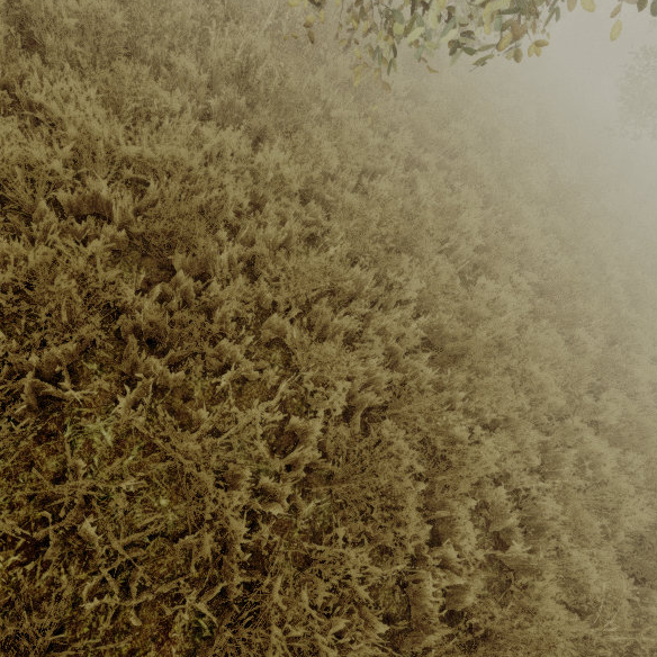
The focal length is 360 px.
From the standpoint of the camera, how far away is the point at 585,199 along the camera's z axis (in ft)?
35.4

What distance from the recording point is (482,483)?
3.56 meters

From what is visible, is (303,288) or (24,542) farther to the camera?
(303,288)

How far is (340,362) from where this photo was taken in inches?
124

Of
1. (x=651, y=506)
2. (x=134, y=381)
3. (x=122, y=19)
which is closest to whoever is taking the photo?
(x=134, y=381)

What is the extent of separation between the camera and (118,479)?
234cm

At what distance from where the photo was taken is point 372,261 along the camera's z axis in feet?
14.0

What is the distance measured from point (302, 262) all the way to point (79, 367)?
205 centimetres

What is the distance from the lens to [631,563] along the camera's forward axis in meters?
4.29

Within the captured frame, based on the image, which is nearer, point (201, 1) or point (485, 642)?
point (485, 642)

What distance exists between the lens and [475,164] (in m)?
6.36

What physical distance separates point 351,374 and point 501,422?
2014 mm

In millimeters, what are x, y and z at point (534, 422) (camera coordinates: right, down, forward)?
(2594, 1174, 4625)

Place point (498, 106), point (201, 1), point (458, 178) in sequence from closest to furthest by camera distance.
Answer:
point (201, 1), point (458, 178), point (498, 106)

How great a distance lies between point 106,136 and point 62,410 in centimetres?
213

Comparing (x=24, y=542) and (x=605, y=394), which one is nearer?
(x=24, y=542)

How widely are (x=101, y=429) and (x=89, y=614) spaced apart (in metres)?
1.01

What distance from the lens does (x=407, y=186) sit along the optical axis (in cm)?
626

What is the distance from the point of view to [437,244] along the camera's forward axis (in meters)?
4.62

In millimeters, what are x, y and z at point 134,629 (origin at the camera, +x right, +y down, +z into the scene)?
(-1099, 1695, 2063)

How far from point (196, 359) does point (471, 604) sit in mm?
2884

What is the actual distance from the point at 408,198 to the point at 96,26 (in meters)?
4.32

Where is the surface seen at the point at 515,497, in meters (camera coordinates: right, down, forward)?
(2.00, 1.81, 3.96)
